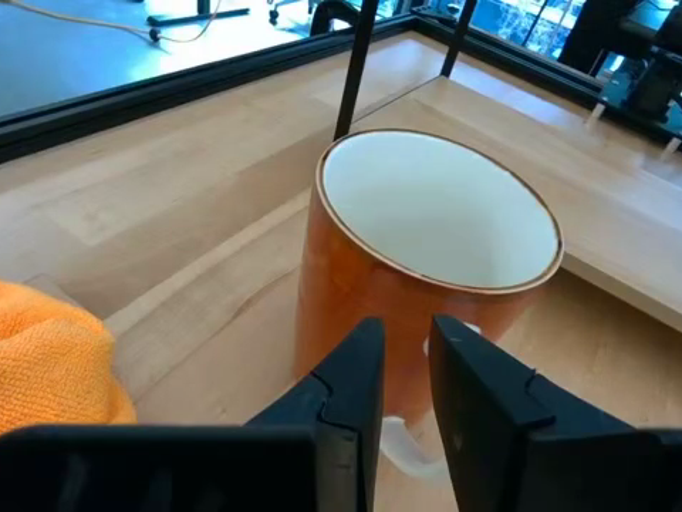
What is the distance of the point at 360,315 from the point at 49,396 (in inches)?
4.64

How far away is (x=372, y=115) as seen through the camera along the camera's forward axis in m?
0.38

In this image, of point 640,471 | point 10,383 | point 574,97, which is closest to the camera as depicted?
point 640,471

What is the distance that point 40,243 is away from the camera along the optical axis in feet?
0.88

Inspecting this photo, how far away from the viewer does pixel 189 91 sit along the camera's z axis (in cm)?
41.8

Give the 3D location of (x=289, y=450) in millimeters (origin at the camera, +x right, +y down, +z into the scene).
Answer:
(-4, 15, 35)

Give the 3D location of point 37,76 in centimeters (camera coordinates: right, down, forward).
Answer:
(-123.9, -73.5, 191.4)

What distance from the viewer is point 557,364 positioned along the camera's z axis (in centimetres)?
28.9

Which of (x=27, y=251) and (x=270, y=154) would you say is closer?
(x=27, y=251)

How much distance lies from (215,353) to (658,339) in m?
0.31

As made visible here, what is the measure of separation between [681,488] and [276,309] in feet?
0.81

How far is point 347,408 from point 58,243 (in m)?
0.27

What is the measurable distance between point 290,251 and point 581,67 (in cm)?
94.6

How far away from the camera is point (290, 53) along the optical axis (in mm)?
517

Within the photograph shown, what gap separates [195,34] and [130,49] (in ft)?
1.40

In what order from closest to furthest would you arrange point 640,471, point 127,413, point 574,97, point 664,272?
point 640,471 < point 127,413 < point 664,272 < point 574,97

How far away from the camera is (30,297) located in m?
0.22

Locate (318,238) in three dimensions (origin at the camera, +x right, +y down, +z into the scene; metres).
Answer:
(-0.008, -0.006, 0.162)

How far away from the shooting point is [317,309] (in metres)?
0.18

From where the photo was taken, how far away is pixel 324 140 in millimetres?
424

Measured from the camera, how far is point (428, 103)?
41.7 cm

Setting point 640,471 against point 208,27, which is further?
point 208,27

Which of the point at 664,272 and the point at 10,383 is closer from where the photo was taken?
the point at 10,383
